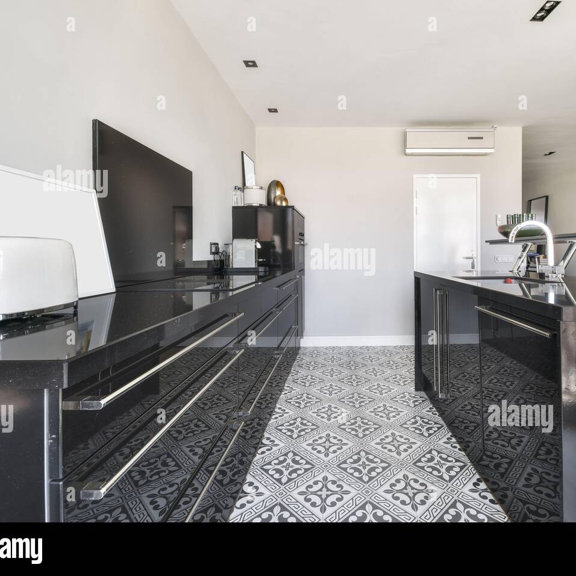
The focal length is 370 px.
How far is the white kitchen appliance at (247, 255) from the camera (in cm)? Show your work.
Edge pixels: (245, 238), (245, 268)
True span ≈ 26.1 cm
Span in pixels = 268 − 238 = 30 px
Distance = focal length × true span ÷ span in pixels = 370 × 26.1 ÷ 30 = 321.9 cm
